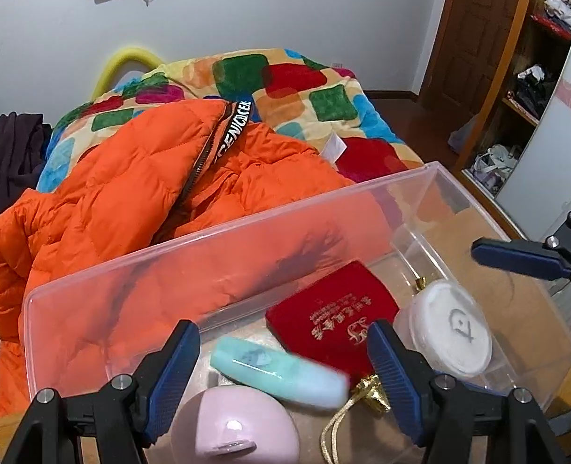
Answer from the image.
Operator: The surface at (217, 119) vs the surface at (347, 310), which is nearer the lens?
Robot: The surface at (347, 310).
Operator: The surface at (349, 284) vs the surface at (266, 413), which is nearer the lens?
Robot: The surface at (266, 413).
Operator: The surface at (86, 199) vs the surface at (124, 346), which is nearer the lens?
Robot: The surface at (124, 346).
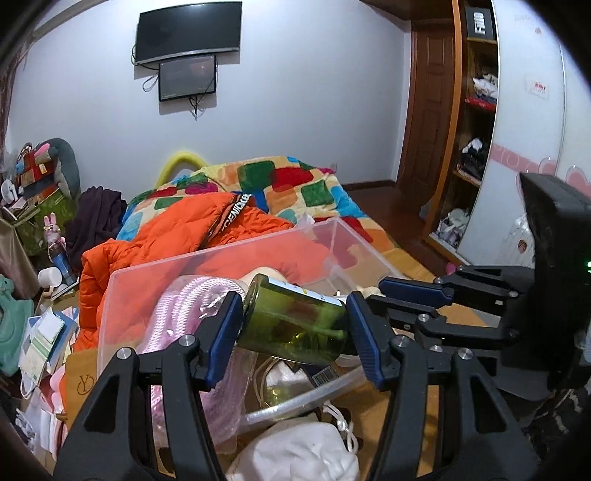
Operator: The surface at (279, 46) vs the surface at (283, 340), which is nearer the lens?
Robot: The surface at (283, 340).
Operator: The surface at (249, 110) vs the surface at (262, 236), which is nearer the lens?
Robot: The surface at (262, 236).
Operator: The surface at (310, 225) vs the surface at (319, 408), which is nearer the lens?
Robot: The surface at (319, 408).
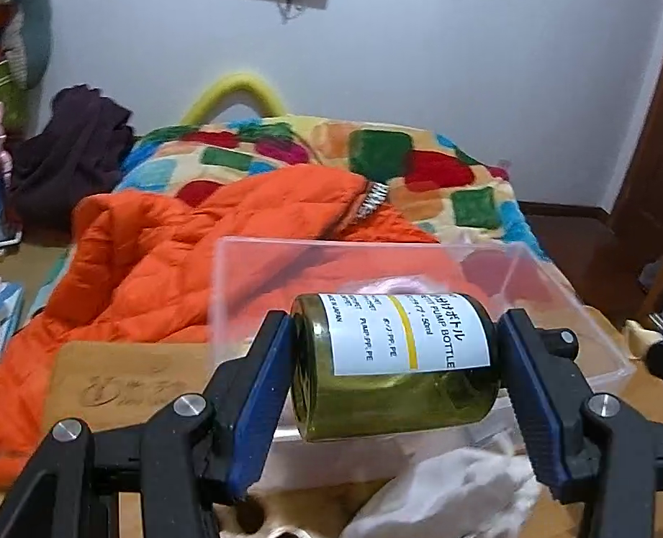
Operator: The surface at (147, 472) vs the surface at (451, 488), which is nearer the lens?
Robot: The surface at (147, 472).
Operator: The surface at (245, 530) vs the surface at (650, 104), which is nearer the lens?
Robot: The surface at (245, 530).
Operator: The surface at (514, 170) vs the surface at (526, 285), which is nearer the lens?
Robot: The surface at (526, 285).
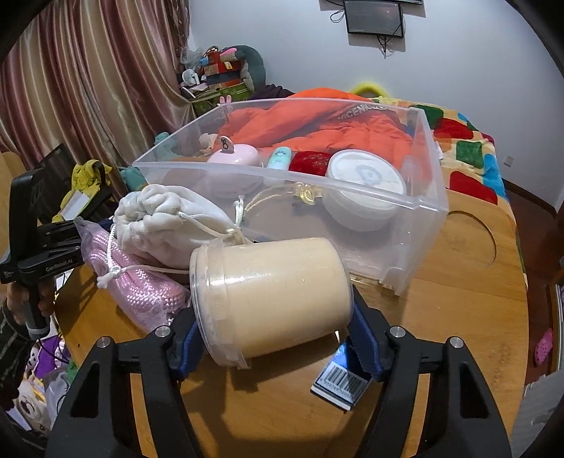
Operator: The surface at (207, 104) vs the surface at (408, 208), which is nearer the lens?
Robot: The surface at (408, 208).
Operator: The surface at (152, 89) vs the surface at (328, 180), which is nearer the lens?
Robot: The surface at (328, 180).
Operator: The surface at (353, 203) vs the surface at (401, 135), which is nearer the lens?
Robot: The surface at (353, 203).
